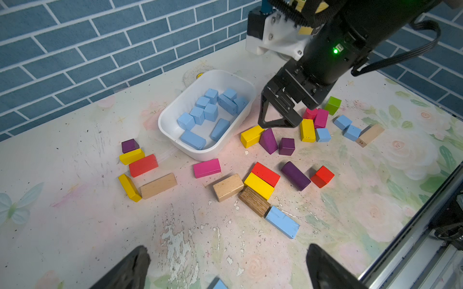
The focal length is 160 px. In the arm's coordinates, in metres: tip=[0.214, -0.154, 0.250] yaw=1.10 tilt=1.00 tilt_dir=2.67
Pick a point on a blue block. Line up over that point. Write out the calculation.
Blue block: pixel (275, 217)
Spot straight below the gripper: (226, 253)
Gap right in the image ≈ 0.095 m
Gap up in the image ≈ 0.056 m
Image right, in the arm's axes = (cos(yaw), sin(yaw)) = (cos(1.10), sin(1.10)) = (0.454, 0.891)
Image up, in the arm's axes = (-sin(yaw), cos(yaw)) = (-0.891, 0.454)
Move = gap right · image right + gap up · image up = 0.095 · (0.454, 0.891) + 0.056 · (-0.891, 0.454) = (-0.007, 0.110) m
New position = tip + move = (0.214, -0.154) + (-0.007, 0.110) = (0.207, -0.044) m
Distance to move = √((-0.007)² + 0.110²) = 0.110 m
Lined up before the move (within 0.02 m)? 0.110 ≥ 0.02, so no
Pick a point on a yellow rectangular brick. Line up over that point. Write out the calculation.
Yellow rectangular brick: pixel (131, 157)
Spot straight below the gripper: (226, 253)
Gap right in the image ≈ -0.224 m
Gap up in the image ≈ 0.183 m
Image right, in the arm's axes = (cos(yaw), sin(yaw)) = (cos(1.10), sin(1.10)) = (0.454, 0.891)
Image up, in the arm's axes = (-sin(yaw), cos(yaw)) = (-0.891, 0.454)
Move = gap right · image right + gap up · image up = -0.224 · (0.454, 0.891) + 0.183 · (-0.891, 0.454) = (-0.265, -0.117) m
New position = tip + move = (0.214, -0.154) + (-0.265, -0.117) = (-0.051, -0.271) m
Distance to move = √((-0.265)² + (-0.117)²) = 0.290 m
Lined up before the move (within 0.02 m)? 0.290 ≥ 0.02, so no
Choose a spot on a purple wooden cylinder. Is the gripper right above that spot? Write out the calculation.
Purple wooden cylinder: pixel (291, 172)
Spot straight below the gripper: (226, 253)
Gap right in the image ≈ 0.139 m
Gap up in the image ≈ 0.141 m
Image right, in the arm's axes = (cos(yaw), sin(yaw)) = (cos(1.10), sin(1.10)) = (0.454, 0.891)
Image up, in the arm's axes = (-sin(yaw), cos(yaw)) = (-0.891, 0.454)
Move = gap right · image right + gap up · image up = 0.139 · (0.454, 0.891) + 0.141 · (-0.891, 0.454) = (-0.063, 0.188) m
New position = tip + move = (0.214, -0.154) + (-0.063, 0.188) = (0.151, 0.034) m
Distance to move = √((-0.063)² + 0.188²) = 0.198 m
Lined up (within 0.02 m)? 0.198 ≥ 0.02, so no
